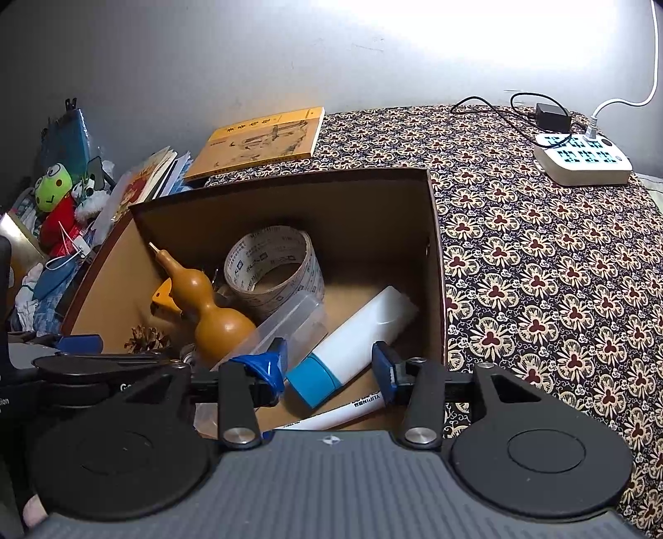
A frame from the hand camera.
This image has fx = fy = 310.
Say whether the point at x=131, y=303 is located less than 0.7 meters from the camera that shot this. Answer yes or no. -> Yes
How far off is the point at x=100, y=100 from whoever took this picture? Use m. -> Maybe 0.513 meters.
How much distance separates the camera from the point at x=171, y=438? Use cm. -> That's 5.0 centimeters.
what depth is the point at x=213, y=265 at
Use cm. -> Around 33.8 centimeters.
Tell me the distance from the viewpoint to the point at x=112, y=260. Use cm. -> 27.1 centimeters or so.
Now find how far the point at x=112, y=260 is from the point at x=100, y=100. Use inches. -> ~22.9 inches
